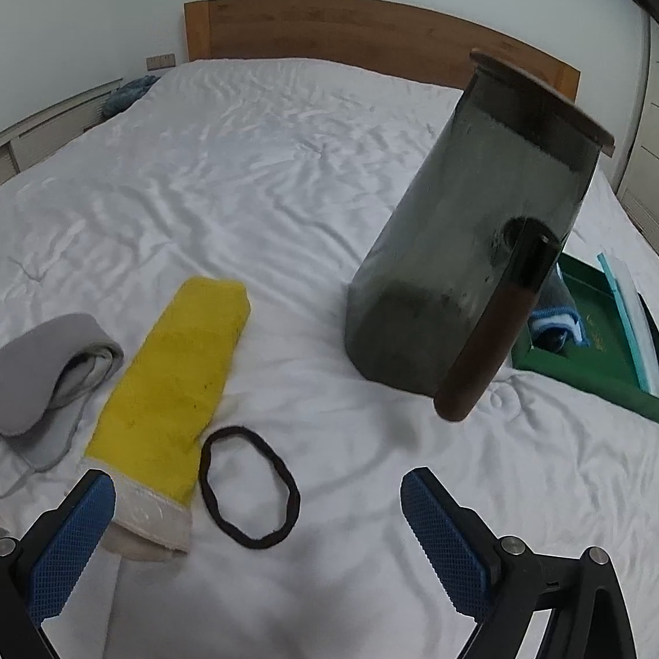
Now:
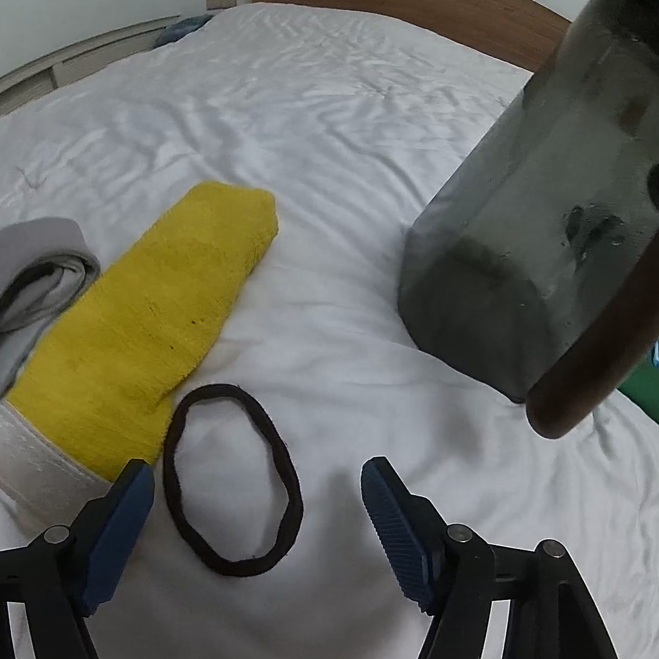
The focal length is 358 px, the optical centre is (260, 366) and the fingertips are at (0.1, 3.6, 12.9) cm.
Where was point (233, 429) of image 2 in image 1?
[244, 455]
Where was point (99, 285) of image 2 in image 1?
[134, 369]
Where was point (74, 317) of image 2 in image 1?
[122, 394]
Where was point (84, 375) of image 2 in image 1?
[140, 432]
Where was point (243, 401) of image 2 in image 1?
[247, 435]
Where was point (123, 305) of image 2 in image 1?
[155, 381]
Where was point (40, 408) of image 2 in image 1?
[116, 456]
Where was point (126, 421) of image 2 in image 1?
[175, 459]
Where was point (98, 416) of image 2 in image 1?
[156, 456]
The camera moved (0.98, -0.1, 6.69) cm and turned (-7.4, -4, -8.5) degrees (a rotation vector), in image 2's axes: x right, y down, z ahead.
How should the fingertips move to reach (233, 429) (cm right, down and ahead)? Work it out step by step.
Same point in image 1: (244, 455)
Lens distortion: small
Corrected for the turn = (244, 455) rotated by (7.4, 4, 8.5) degrees = (260, 406)
Shift in x = 260 - 233 = 27 px
Pixels from centre = 260 - 260 = 0 px
Depth = (focal length × move right - pixels from centre × move ahead) / shift = (358 × 0.98 - 0 × 6.69) / 27 = (350.84 - 0) / 27 = 350.84 / 27 = 13.0 cm
Right of the camera = (x - centre x) × depth / focal length = (233 - 260) × 13.0 / 358 = -1.0 cm
Down from the camera = (y - centre y) × depth / focal length = (429 - 366) × 13.0 / 358 = 2.3 cm
Offset = (right, down, depth) - fingertips = (-1.0, 2.3, 13.0) - (0.1, 3.6, 12.9) = (-1.1, -1.3, 0.1) cm
Would the fingertips close on that exact spot? maybe
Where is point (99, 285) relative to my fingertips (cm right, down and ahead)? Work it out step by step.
Same point in image 1: (134, 369)
Lens distortion: too large to triangulate
Estimated depth ≈ 13.6 cm
Right of the camera ≈ -6.7 cm
Down from the camera ≈ -3.4 cm
Offset = (right, down, depth) - fingertips = (-6.7, -3.4, 13.6) - (0.1, 3.6, 12.9) = (-6.8, -7.0, 0.7) cm
Would the fingertips close on that exact spot? no
